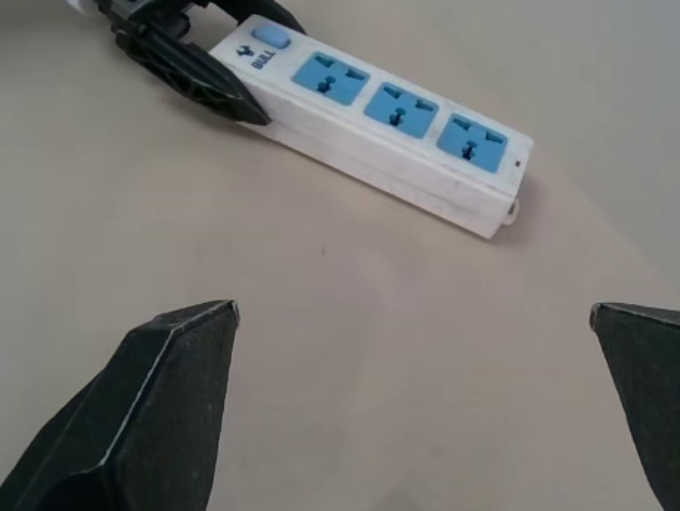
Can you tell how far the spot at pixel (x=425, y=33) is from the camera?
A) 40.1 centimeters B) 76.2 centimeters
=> A
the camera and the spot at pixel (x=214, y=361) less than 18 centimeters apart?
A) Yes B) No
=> A
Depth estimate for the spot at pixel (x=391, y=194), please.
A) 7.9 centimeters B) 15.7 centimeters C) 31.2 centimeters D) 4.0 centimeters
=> C
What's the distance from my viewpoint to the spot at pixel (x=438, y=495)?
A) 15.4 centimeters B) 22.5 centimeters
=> B
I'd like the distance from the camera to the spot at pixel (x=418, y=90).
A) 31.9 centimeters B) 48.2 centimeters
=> A
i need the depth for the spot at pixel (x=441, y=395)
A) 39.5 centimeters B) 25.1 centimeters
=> B
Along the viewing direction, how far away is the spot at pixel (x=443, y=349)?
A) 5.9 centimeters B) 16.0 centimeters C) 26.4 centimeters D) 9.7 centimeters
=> C
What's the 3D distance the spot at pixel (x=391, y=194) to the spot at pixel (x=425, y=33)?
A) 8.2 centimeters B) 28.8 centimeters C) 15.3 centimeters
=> C
